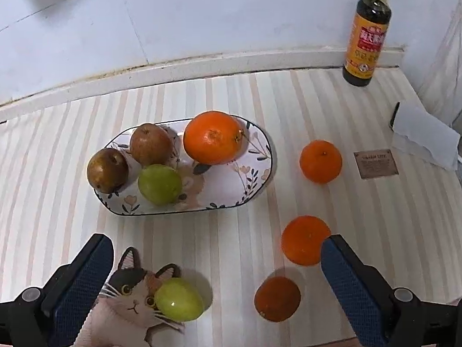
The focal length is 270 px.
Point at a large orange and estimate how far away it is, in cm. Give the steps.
Location: (213, 136)
Edge pixels: (183, 138), (247, 138)
Span in pixels = 247 - 183 = 64 px
Physical span ≈ 8.7 cm
Depth = focal length * physical span / span in pixels = 270 * 8.7 / 64 = 36.7 cm
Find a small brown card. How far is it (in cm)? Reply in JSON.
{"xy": [377, 165], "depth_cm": 38.2}
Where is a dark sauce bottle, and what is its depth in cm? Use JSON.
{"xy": [368, 33], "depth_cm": 36.4}
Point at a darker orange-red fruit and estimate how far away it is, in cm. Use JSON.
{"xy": [277, 298], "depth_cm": 26.8}
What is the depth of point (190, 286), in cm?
29.8
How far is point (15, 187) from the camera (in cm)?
44.3
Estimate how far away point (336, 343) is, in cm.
26.4
